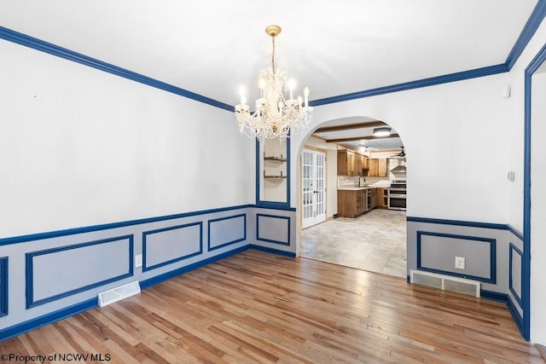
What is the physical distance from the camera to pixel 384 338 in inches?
83.6

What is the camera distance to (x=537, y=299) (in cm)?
203

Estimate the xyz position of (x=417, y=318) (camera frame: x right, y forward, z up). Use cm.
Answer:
(137, 242, -129)

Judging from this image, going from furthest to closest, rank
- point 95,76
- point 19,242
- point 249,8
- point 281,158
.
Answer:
point 281,158, point 95,76, point 19,242, point 249,8

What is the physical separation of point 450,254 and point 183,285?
3.25 m

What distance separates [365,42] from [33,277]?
3.63 meters

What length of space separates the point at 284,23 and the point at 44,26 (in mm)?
1926

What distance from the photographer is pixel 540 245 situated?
2.03 meters

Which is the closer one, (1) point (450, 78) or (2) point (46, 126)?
(2) point (46, 126)

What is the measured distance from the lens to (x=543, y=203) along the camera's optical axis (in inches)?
79.4

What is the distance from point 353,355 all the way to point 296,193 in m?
2.61

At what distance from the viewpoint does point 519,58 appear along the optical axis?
2402 millimetres

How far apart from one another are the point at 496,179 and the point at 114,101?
168 inches

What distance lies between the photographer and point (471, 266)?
2.92m

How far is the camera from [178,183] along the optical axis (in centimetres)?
352

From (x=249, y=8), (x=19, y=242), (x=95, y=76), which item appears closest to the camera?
(x=249, y=8)

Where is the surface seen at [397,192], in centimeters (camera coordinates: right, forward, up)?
(472, 973, -39)

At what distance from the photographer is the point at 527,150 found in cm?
212

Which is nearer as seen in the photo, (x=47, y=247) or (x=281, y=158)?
(x=47, y=247)

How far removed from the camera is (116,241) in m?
2.83

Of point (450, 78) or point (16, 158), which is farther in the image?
point (450, 78)

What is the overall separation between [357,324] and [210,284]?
1.78m

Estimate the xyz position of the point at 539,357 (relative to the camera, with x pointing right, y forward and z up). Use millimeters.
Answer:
(1961, 1882, -1292)
